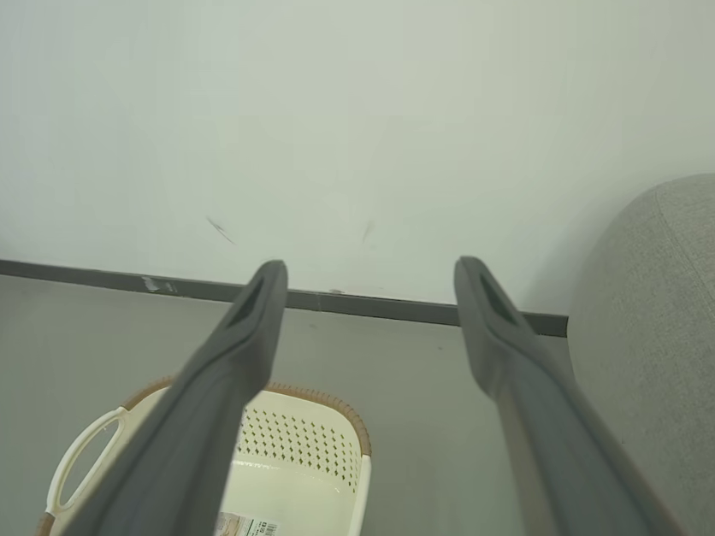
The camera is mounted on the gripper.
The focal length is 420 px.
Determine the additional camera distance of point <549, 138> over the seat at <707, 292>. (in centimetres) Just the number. 17.5
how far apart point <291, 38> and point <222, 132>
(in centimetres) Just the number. 17.0
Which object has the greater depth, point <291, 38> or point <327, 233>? point <327, 233>
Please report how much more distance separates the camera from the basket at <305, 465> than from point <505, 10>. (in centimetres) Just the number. 13.4
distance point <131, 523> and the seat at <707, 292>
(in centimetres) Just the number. 37.3
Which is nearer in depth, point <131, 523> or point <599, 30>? point <131, 523>
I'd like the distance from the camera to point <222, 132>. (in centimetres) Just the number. 57.2
